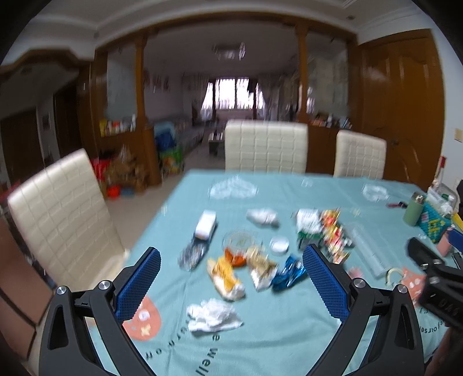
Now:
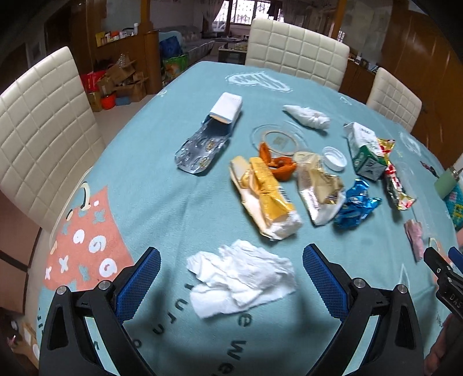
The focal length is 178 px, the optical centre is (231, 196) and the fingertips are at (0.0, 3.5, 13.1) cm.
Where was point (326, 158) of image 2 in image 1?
[271, 247]
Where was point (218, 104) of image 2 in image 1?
[200, 224]
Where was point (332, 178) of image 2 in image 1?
[264, 263]
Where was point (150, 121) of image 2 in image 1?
[159, 235]
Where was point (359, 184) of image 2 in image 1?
[289, 260]
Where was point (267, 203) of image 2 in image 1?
[225, 281]
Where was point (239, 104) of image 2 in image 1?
[214, 220]
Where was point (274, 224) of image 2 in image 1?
[230, 291]
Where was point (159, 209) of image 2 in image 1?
[171, 287]
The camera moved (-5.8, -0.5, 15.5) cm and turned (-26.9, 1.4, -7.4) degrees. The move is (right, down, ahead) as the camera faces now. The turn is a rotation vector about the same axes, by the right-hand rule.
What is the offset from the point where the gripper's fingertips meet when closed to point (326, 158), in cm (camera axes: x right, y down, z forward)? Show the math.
Match in image 1: (271, 247)
Lens distortion: too large to triangulate
Estimated depth ≈ 21.5 cm
Right of the camera ≈ 12.9 cm
Down from the camera ≈ -5.2 cm
Offset = (right, down, depth) − fingertips = (12.9, -5.2, 21.5) − (0.0, 3.5, 13.1) = (12.9, -8.7, 8.4) cm
If I closed now, would that point be between the fingertips? no
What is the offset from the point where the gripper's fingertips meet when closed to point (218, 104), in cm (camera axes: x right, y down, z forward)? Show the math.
Match in image 1: (200, 224)
Lens distortion: too large to triangulate
Estimated depth ≈ 22.2 cm
Right of the camera ≈ -1.9 cm
Down from the camera ≈ -12.7 cm
Offset = (right, down, depth) − fingertips = (-1.9, -12.7, 22.2) − (0.0, 3.5, 13.1) = (-1.9, -16.2, 9.1) cm
If I closed now, would that point be between the fingertips? no
